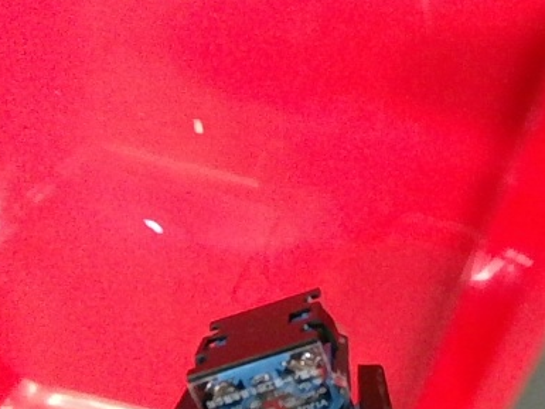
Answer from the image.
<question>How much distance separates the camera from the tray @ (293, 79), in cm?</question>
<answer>18.2 centimeters</answer>
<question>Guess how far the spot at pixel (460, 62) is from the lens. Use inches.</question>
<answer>6.6 inches</answer>
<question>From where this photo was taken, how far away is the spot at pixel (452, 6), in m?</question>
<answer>0.160 meters</answer>
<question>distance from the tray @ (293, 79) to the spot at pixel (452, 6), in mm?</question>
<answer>54 millimeters</answer>
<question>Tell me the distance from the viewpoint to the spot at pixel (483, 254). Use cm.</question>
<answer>19.8 centimeters</answer>
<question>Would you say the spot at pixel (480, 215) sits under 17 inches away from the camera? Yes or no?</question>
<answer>yes</answer>
